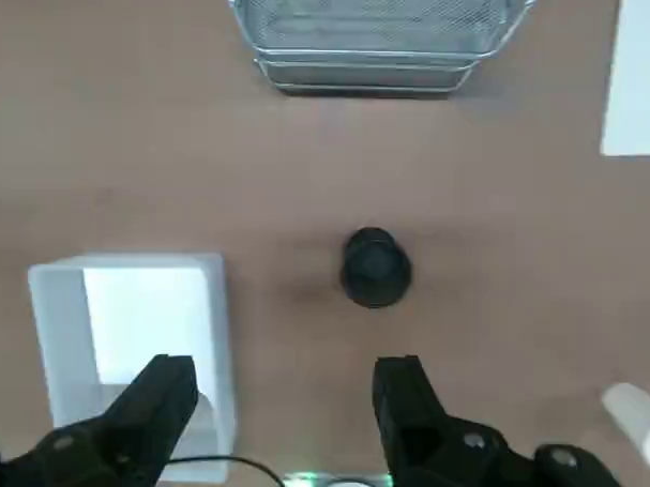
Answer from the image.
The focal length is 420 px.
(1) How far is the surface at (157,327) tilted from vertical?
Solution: approximately 90 deg
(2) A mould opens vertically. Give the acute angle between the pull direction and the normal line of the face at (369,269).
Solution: approximately 5 deg
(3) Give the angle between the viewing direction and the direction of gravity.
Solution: approximately 13 deg
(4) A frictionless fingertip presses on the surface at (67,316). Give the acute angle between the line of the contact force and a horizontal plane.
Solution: approximately 2 deg
